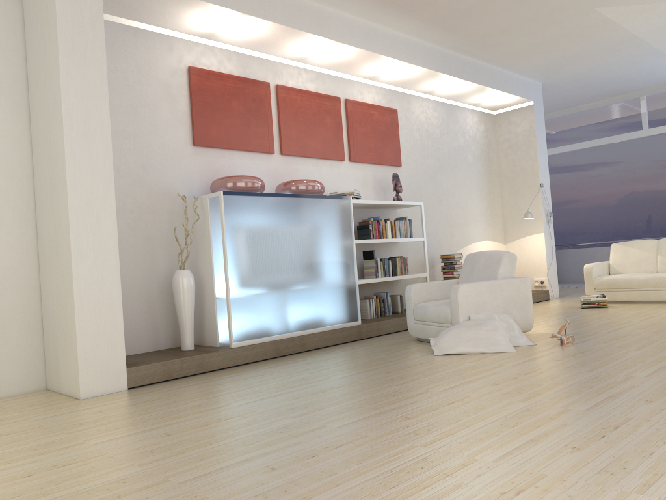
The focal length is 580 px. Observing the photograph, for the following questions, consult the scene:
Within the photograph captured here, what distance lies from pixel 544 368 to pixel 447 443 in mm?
1759

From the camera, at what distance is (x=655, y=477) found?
205 cm

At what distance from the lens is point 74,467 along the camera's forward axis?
264 cm

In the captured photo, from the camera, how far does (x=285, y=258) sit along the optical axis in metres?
5.58

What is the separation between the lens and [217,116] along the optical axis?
5911mm

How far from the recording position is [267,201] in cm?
547

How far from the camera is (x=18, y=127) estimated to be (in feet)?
15.2

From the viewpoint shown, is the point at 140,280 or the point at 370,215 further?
the point at 370,215

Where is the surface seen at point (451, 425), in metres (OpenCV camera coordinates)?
(0.59, 0.87, 2.86)

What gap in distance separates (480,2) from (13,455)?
6.02 metres

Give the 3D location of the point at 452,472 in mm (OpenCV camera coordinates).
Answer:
(462, 862, 2233)

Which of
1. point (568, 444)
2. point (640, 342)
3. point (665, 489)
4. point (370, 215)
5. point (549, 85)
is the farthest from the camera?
point (549, 85)

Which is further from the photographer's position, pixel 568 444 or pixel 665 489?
pixel 568 444

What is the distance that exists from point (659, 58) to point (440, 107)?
3404mm

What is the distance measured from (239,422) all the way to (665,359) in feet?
9.82

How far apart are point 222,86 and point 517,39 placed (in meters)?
4.02

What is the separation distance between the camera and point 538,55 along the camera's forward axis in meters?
8.20

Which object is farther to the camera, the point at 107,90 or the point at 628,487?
the point at 107,90

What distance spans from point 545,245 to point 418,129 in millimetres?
2917

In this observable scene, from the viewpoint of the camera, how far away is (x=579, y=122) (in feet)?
40.8

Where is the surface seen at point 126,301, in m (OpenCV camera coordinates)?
(-1.84, 0.46, 5.15)

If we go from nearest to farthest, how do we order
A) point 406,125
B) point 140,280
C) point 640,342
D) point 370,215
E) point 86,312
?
point 86,312, point 640,342, point 140,280, point 370,215, point 406,125

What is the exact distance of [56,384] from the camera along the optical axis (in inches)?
177
